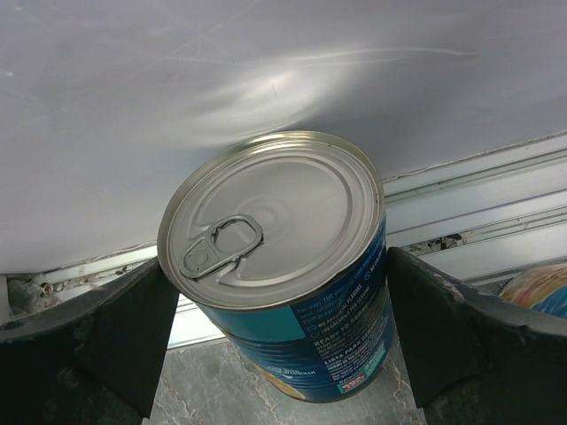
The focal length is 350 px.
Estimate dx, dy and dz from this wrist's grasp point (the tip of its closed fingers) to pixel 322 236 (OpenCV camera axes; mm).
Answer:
(13, -11, -36)

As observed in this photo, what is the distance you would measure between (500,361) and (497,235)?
0.167 metres

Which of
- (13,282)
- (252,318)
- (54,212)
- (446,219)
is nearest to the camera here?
(252,318)

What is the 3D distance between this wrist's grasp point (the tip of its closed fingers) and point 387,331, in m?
0.061

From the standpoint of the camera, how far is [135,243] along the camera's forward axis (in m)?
0.272

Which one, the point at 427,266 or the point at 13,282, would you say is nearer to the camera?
the point at 427,266

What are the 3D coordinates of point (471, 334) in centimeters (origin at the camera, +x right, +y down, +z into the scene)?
(4.3, 2.9, 8.0)

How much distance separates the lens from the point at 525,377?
62mm

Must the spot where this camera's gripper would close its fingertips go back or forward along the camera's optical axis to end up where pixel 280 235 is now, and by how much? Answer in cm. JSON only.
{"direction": "back", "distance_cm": 3.2}

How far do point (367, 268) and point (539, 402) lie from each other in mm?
58

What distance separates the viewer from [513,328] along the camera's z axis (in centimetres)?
6.8

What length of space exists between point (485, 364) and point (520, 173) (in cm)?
20.2

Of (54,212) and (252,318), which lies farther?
(54,212)

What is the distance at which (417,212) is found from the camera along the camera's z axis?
0.233 metres

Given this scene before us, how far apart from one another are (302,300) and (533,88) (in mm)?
146

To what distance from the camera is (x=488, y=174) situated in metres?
0.236

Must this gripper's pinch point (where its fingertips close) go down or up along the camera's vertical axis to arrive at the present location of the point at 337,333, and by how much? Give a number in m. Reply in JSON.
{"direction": "down", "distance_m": 0.024}

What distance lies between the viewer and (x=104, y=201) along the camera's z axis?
179 millimetres

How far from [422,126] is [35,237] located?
233 millimetres

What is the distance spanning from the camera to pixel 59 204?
17.2 cm

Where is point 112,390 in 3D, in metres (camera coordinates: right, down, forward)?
(-0.045, 0.046, 0.087)

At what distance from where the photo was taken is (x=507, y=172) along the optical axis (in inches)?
9.21

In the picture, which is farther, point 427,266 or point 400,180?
point 400,180

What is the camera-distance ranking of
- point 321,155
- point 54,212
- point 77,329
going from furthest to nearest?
point 54,212 > point 321,155 > point 77,329

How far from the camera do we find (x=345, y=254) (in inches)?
4.23

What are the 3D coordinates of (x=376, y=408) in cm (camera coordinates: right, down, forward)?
(5.1, 11.3, 19.7)

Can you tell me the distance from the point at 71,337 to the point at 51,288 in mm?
284
